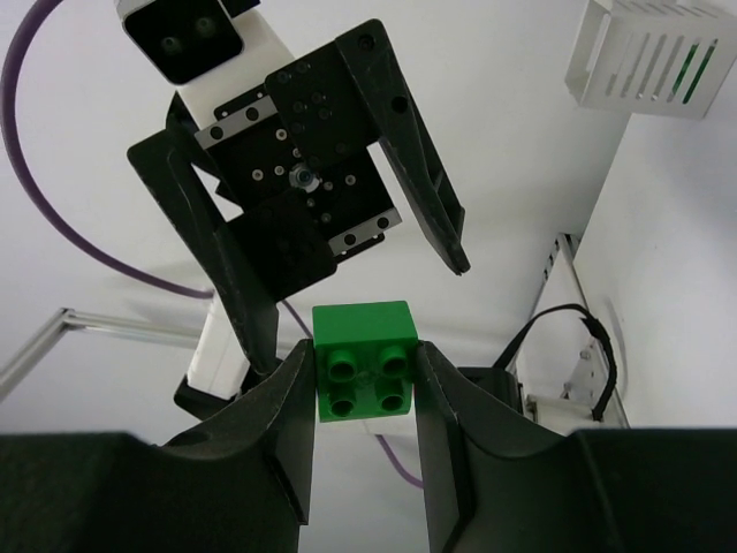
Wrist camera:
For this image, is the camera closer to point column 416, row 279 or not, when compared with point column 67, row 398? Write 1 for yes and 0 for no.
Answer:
1
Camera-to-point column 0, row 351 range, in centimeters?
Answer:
120.8
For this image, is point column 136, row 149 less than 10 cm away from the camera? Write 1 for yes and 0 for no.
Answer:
0
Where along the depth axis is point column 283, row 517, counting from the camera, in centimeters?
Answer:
8.4
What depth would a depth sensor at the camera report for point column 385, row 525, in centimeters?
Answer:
149.9
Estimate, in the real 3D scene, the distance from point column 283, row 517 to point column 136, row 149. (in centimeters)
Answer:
18.2
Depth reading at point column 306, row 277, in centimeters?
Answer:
24.3
